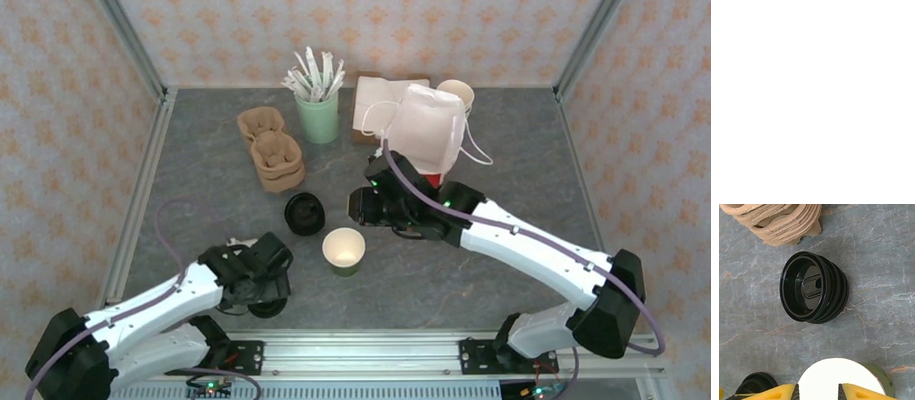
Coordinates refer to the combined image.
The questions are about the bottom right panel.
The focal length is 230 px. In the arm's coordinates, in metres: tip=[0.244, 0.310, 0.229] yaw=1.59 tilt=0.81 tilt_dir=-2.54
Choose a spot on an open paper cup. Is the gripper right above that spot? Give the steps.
Open paper cup: at (818, 383)
Where the gripper would land: (905, 366)
Offset right in the image ≈ -0.059 m
Offset up in the image ≈ -0.010 m
Image right, in the arm's axes = (cos(yaw), sin(yaw)) = (cos(1.59), sin(1.59)) = (-0.019, 1.000)
Image up, in the arm's axes = (-sin(yaw), cos(yaw)) = (-1.000, -0.019)
Move = offset right * image right + offset up * image up = -0.059 * (-0.019, 1.000) + (-0.010) * (-1.000, -0.019) = (0.011, -0.059) m
Goal = tip + move = (0.244, 0.310) + (0.011, -0.059) = (0.255, 0.251) m
Length of the move = sqrt(0.011^2 + (-0.059)^2) = 0.060 m
Lined up (within 0.02 m)? 0.060 >= 0.02, so no
